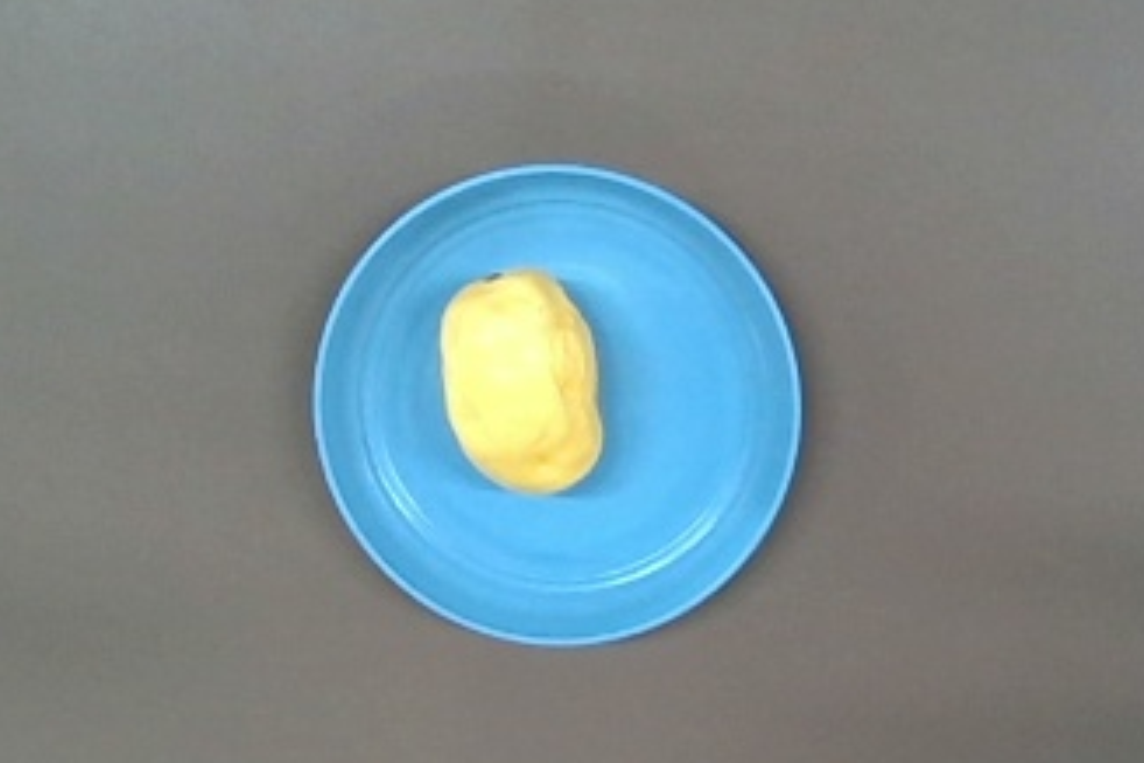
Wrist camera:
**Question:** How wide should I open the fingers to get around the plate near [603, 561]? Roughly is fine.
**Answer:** About 20 cm.

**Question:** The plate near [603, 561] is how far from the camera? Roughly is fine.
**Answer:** Its depth is about 58 cm.

